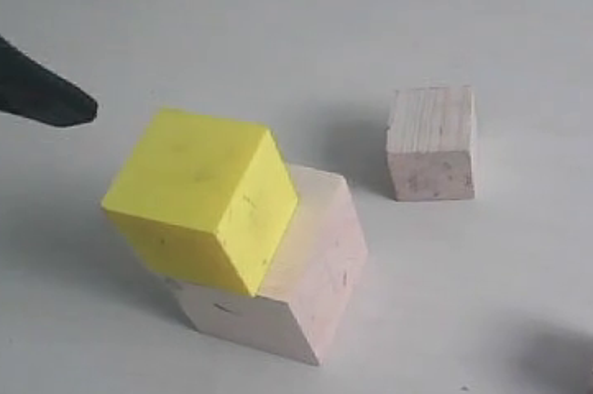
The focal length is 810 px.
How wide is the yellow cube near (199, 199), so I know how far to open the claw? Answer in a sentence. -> The yellow cube near (199, 199) is approximately 8.2 cm in width.
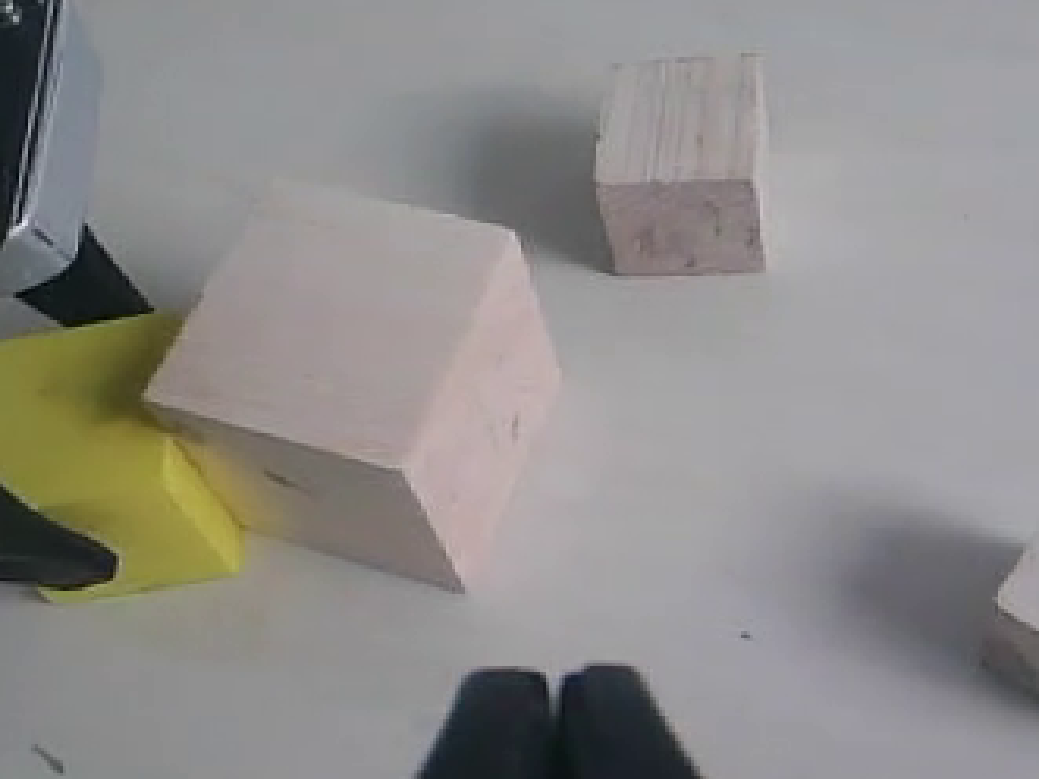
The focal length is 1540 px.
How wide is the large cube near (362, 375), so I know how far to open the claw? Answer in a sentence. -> The large cube near (362, 375) is approximately 10.7 cm in width.
